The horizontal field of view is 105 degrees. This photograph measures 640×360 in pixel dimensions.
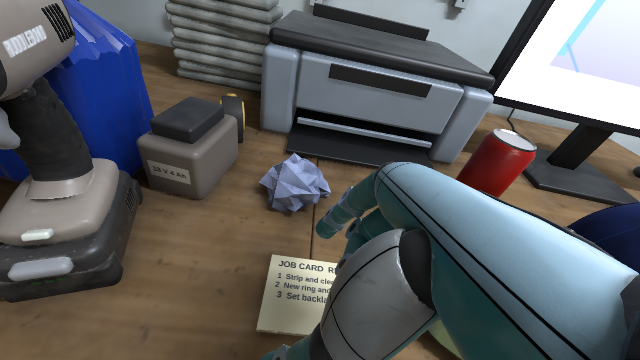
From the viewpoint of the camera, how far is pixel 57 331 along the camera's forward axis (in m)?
0.195

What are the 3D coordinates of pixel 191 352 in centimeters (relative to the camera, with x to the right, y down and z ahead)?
(-10.4, 13.9, 20.0)

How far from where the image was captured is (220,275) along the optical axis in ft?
0.827

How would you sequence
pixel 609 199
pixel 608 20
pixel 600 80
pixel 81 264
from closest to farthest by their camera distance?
pixel 81 264 < pixel 608 20 < pixel 600 80 < pixel 609 199

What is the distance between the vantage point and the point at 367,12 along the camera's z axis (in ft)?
2.263

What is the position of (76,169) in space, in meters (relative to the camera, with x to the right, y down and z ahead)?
(-0.210, -0.009, 0.215)

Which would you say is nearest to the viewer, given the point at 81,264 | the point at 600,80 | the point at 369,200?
the point at 369,200

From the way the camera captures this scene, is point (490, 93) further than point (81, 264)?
Yes

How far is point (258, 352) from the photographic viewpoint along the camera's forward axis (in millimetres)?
209

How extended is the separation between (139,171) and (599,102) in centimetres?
77.3

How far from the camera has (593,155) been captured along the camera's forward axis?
726 millimetres

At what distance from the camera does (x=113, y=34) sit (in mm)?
265

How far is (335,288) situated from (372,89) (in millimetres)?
384

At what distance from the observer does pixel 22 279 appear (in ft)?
0.603

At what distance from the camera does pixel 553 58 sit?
0.417 meters

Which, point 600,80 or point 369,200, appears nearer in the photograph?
point 369,200

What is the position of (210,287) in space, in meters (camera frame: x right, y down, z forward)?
(-0.106, 0.104, 0.241)

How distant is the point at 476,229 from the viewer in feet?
0.227

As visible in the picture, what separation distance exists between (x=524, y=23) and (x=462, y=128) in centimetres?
18.3

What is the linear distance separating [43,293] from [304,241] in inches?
9.15

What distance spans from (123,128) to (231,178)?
138mm

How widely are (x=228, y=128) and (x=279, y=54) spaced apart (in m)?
0.151

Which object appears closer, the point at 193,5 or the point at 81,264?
the point at 81,264
